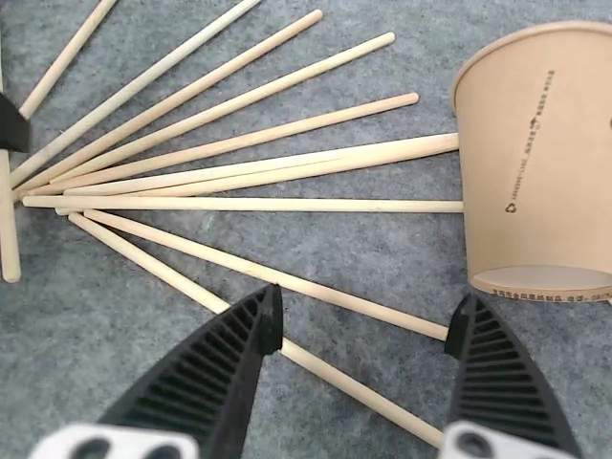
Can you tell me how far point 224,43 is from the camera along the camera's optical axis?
0.234 meters

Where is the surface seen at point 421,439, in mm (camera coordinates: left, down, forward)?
(-42, 76, 155)

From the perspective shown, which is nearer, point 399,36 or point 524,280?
point 524,280

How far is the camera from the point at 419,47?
234 mm

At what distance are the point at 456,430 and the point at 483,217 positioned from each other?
89mm

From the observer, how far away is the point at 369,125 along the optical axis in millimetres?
212

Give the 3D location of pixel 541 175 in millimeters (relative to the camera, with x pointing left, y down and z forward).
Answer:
(-75, -16, 137)

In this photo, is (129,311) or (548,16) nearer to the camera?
(129,311)

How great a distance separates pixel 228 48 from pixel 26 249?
0.139 meters

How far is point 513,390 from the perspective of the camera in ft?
0.316

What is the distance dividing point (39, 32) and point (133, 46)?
0.175 feet

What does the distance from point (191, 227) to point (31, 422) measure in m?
0.093

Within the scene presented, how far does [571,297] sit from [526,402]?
0.074 meters

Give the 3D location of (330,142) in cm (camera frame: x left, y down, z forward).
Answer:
(-1.4, -4.0, 20.8)

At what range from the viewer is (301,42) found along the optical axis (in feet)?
0.772

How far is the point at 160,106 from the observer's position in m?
0.213

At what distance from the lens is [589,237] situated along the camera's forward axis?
12.6 centimetres

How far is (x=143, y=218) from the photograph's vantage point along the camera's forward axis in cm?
19.1

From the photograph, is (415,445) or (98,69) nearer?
(415,445)

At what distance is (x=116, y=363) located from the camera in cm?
16.7

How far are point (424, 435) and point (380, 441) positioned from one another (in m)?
0.016
